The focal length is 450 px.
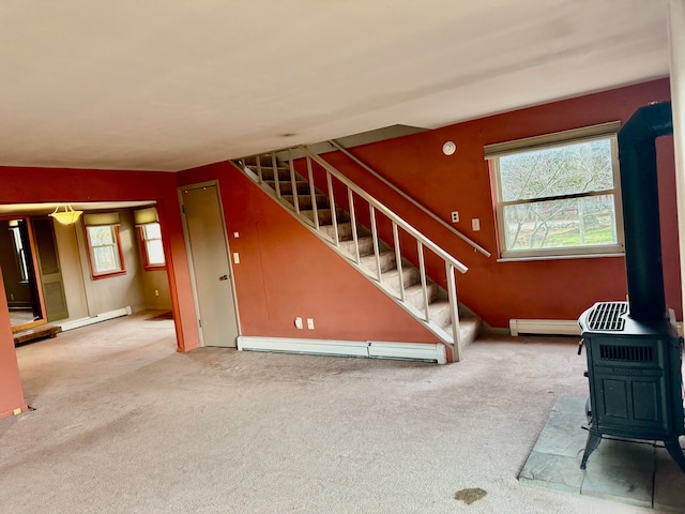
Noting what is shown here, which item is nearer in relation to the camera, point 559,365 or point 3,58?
point 3,58

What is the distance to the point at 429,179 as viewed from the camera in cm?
482

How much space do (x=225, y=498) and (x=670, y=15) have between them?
2.97m

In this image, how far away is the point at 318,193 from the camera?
216 inches

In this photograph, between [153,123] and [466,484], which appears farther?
[153,123]

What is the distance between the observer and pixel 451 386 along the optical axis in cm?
354

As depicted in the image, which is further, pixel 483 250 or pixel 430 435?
pixel 483 250

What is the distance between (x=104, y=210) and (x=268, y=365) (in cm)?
580

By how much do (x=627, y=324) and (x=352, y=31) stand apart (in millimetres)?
1966

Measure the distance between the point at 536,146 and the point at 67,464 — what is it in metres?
4.54

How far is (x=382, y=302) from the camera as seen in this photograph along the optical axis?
14.5ft

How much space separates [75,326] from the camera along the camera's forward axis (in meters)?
7.96

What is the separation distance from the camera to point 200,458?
287 centimetres

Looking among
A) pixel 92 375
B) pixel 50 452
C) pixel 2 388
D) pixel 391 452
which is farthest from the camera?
pixel 92 375

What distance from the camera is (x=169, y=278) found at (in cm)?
558

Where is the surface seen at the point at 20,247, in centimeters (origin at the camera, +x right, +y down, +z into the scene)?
(-607, -17, 848)

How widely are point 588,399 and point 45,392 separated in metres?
4.91

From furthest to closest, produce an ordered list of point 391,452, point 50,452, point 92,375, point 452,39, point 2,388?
point 92,375 → point 2,388 → point 50,452 → point 391,452 → point 452,39

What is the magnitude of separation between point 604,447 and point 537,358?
1.50 m

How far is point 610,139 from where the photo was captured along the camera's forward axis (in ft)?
13.0

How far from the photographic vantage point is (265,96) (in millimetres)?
2826

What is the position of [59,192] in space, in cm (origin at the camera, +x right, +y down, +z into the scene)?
(-275, -63, 436)

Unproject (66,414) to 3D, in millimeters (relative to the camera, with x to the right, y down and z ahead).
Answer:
(-2382, 1364, 3885)
